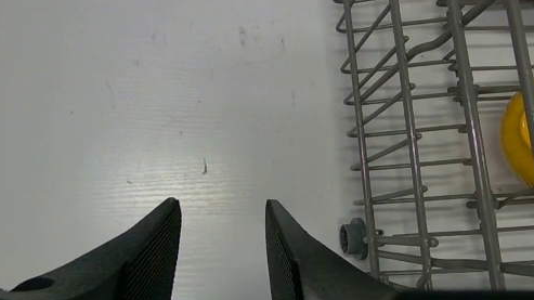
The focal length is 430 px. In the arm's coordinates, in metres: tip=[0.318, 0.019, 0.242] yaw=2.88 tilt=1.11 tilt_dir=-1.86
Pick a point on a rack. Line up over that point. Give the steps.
Rack: at (418, 173)
Spot straight below the gripper: (218, 236)
Offset right in the image ≈ 0.110 m
Offset up in the image ≈ 0.029 m
Image right, in the arm's axes = (cos(yaw), sin(yaw)) = (cos(2.88), sin(2.88)) = (-0.966, 0.259)
Image up, in the arm's axes = (-sin(yaw), cos(yaw)) = (-0.259, -0.966)
Move = offset right · image right + offset up · image up = 0.110 · (-0.966, 0.259) + 0.029 · (-0.259, -0.966) = (-0.114, 0.000) m
Target = tip + move = (0.318, 0.019) + (-0.114, 0.000) = (0.204, 0.019) m
Length of the move = √((-0.114)² + 0.000²) = 0.114 m
Lined up before moving (within 0.02 m)? 0.114 ≥ 0.02, so no
